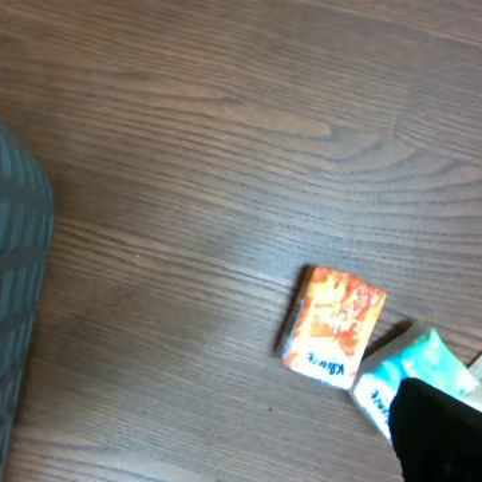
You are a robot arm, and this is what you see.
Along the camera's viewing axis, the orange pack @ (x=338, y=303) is 305 mm out.
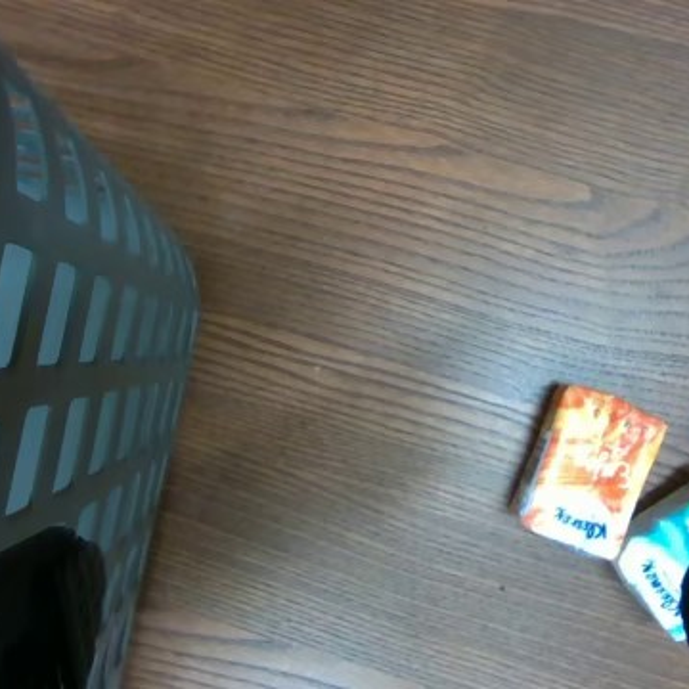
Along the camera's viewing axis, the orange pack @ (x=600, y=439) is 309 mm out.
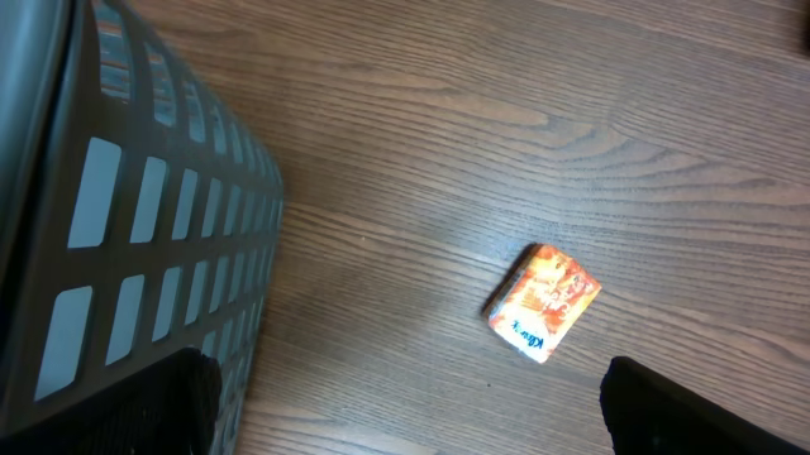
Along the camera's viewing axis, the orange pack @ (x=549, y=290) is 304 mm out.
